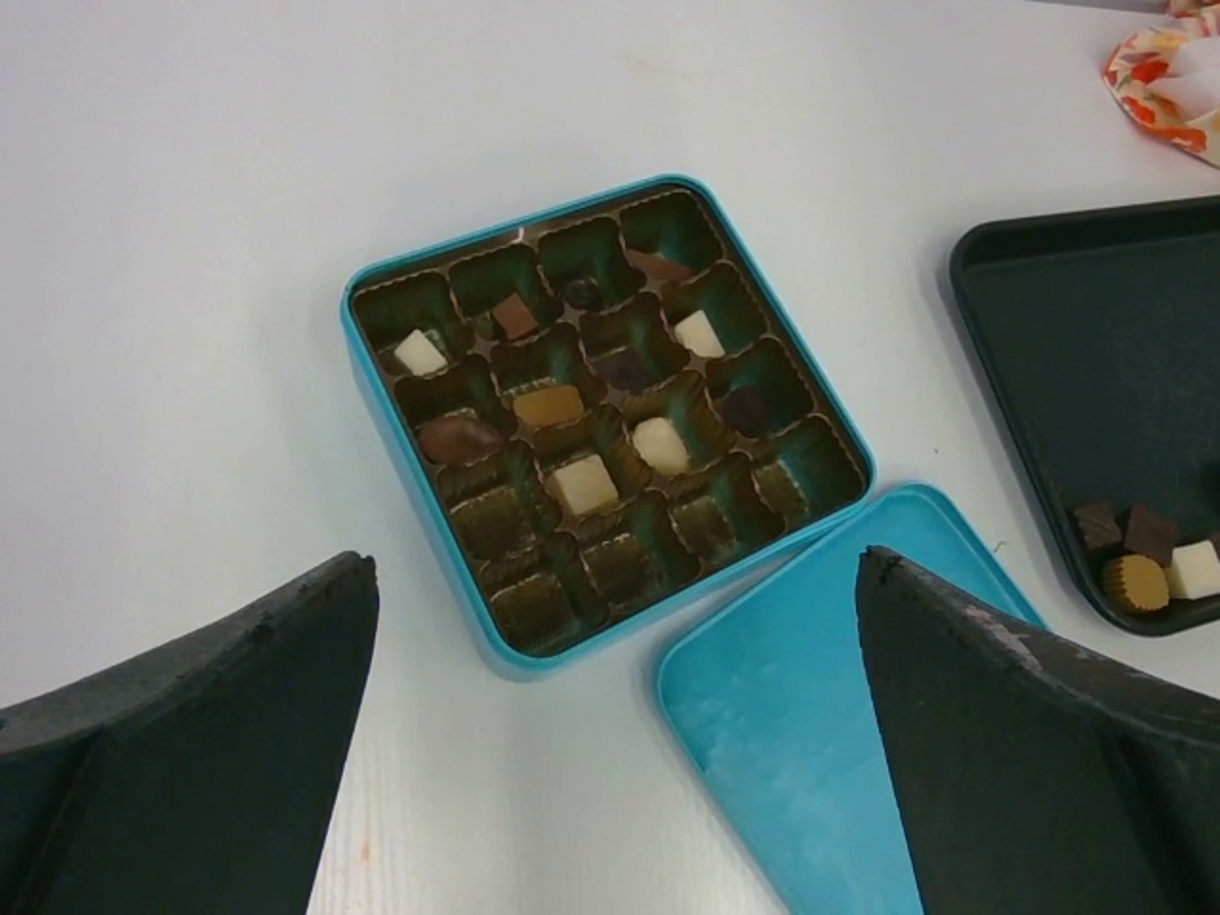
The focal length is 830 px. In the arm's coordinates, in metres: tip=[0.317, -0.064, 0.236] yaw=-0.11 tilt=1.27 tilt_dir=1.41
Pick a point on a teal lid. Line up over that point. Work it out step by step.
Teal lid: pixel (761, 677)
Going straight down, the gripper lands at: (527, 697)
Gap right in the image ≈ 0.105 m
Gap up in the image ≈ 0.011 m
Image right, in the arm's axes = (cos(yaw), sin(yaw)) = (cos(-0.11), sin(-0.11)) = (0.994, -0.110)
Image up, in the arm's axes = (-sin(yaw), cos(yaw)) = (0.110, 0.994)
Move = gap right · image right + gap up · image up = 0.105 · (0.994, -0.110) + 0.011 · (0.110, 0.994) = (0.106, -0.001) m
Target = tip + move = (0.317, -0.064) + (0.106, -0.001) = (0.423, -0.065) m
Length of the move = √(0.106² + (-0.001)²) = 0.106 m
Lined up already (within 0.02 m)? 0.106 ≥ 0.02, so no
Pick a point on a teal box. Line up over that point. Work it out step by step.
Teal box: pixel (553, 304)
Going straight down, the gripper lands at: (527, 697)
Gap right in the image ≈ 0.002 m
Gap up in the image ≈ 0.170 m
Image right, in the arm's axes = (cos(yaw), sin(yaw)) = (cos(-0.11), sin(-0.11)) = (0.994, -0.110)
Image up, in the arm's axes = (-sin(yaw), cos(yaw)) = (0.110, 0.994)
Move = gap right · image right + gap up · image up = 0.002 · (0.994, -0.110) + 0.170 · (0.110, 0.994) = (0.021, 0.169) m
Target = tip + move = (0.317, -0.064) + (0.021, 0.169) = (0.338, 0.105) m
Length of the move = √(0.021² + 0.169²) = 0.170 m
Lined up already (within 0.02 m)? 0.170 ≥ 0.02, so no
